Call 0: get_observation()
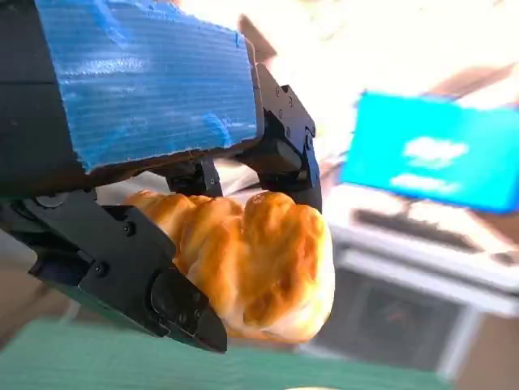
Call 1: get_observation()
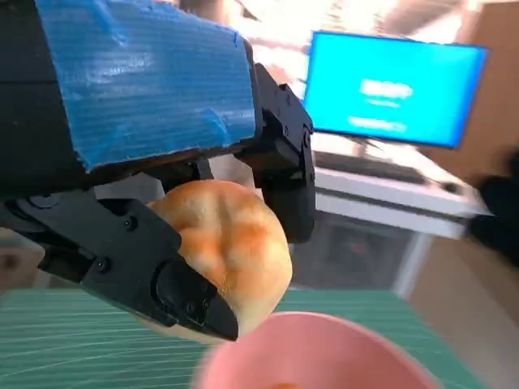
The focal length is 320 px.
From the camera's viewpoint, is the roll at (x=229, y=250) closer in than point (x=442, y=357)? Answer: Yes
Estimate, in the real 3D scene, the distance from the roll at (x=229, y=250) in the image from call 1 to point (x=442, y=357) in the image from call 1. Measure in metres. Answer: 0.443
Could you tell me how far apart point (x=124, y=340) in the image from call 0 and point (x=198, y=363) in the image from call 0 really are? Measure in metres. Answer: 0.102
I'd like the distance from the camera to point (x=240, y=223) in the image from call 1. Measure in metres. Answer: 0.130
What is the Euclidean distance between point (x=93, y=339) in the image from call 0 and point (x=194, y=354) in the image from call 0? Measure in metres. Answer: 0.131
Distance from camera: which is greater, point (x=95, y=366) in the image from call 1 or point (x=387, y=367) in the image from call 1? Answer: point (x=95, y=366) in the image from call 1
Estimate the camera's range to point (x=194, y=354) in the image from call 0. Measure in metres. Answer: 0.421
